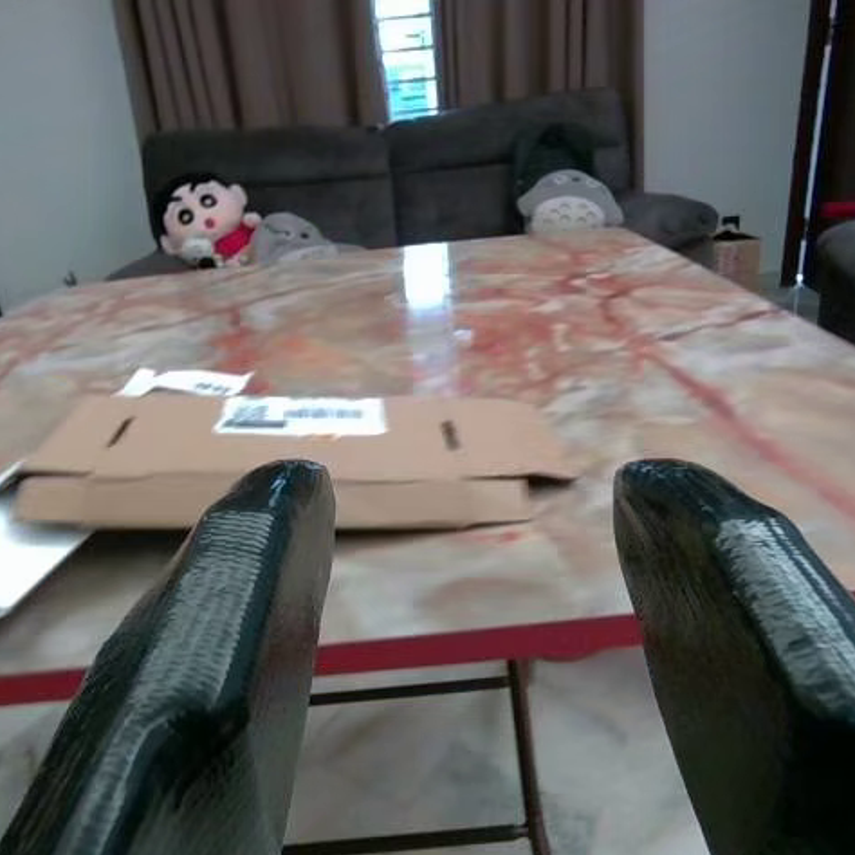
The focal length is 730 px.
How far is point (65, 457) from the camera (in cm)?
36.4
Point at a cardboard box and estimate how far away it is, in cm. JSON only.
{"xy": [147, 460], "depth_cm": 36.2}
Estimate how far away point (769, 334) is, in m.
0.573
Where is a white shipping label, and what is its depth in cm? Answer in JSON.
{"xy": [251, 415], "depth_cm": 43.1}
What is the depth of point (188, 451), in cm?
37.8
